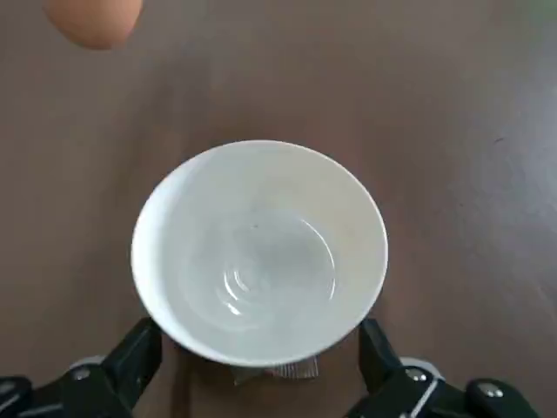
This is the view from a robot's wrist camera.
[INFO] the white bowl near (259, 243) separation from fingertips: 4.2 centimetres
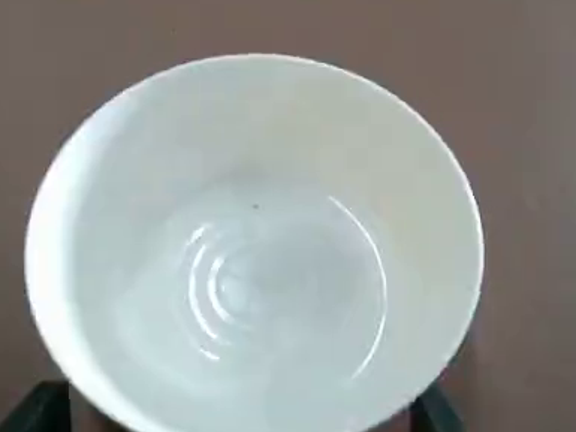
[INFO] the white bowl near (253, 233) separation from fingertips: 4.8 centimetres
